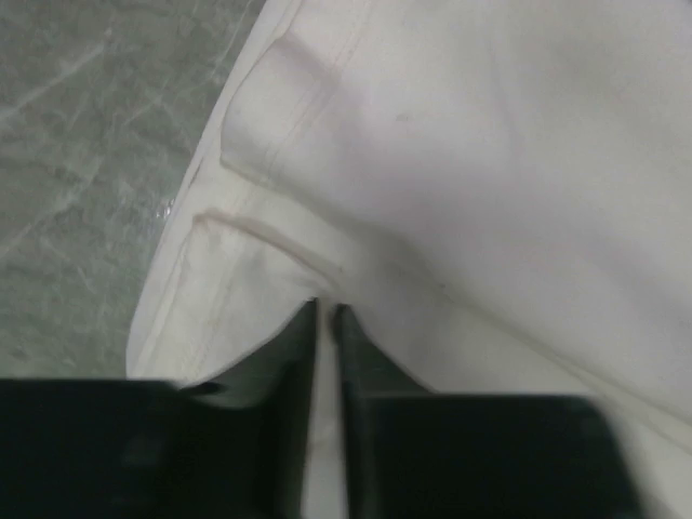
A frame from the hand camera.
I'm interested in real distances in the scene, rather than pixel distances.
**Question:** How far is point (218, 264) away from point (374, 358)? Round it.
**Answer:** 3 inches

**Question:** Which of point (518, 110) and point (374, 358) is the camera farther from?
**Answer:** point (518, 110)

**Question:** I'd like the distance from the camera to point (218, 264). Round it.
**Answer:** 6 inches

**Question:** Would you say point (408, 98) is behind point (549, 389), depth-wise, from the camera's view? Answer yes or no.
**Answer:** no

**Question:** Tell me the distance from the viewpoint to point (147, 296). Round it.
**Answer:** 6 inches

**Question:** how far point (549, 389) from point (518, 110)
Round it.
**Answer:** 4 inches

